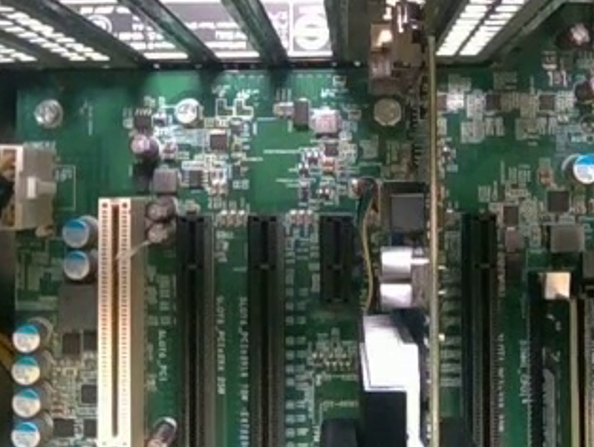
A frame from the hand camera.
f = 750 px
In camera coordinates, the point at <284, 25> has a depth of twenty-two centimetres.
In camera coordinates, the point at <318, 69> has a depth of twenty-two centimetres.
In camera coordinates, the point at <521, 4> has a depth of fourteen centimetres.
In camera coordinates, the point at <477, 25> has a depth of sixteen centimetres.
